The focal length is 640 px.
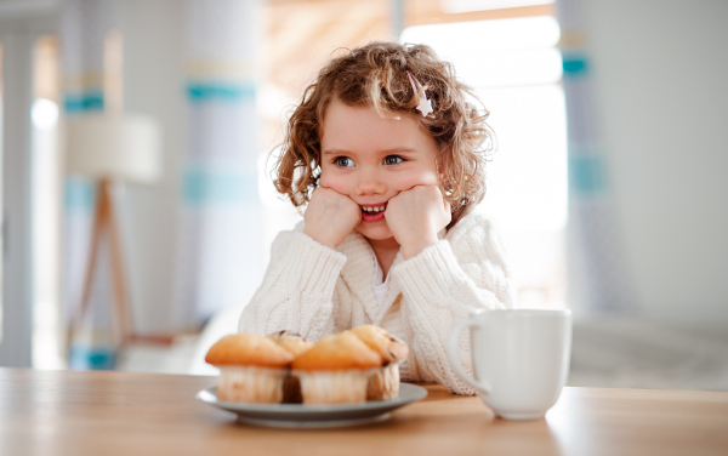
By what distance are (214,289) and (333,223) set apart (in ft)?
8.09

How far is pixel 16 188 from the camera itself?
411cm

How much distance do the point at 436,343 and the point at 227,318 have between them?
4.96 ft

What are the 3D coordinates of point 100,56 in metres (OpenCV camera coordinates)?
(-1.53, -1.00, 3.72)

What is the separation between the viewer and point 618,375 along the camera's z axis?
7.95 feet

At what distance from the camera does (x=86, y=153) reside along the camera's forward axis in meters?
3.13

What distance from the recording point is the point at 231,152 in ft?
11.4

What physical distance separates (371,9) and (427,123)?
2.48 m

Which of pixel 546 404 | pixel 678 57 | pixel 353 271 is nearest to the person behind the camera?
pixel 546 404

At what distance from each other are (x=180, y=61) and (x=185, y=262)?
121 centimetres

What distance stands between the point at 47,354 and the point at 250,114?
212 centimetres

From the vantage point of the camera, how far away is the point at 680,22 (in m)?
3.01

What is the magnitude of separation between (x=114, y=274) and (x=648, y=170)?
268 centimetres

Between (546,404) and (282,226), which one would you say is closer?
(546,404)

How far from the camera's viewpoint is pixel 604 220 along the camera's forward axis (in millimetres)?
2949

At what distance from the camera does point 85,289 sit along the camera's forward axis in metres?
3.30

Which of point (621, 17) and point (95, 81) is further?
point (95, 81)

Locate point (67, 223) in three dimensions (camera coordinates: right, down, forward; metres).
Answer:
(-1.73, -0.02, 3.73)

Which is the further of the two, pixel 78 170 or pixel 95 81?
pixel 95 81

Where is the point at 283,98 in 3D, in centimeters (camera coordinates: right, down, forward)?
(-46, -73, 361)

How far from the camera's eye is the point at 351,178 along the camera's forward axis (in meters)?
1.13

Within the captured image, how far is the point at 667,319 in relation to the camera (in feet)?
8.71

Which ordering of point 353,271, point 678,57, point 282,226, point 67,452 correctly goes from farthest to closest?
point 282,226, point 678,57, point 353,271, point 67,452
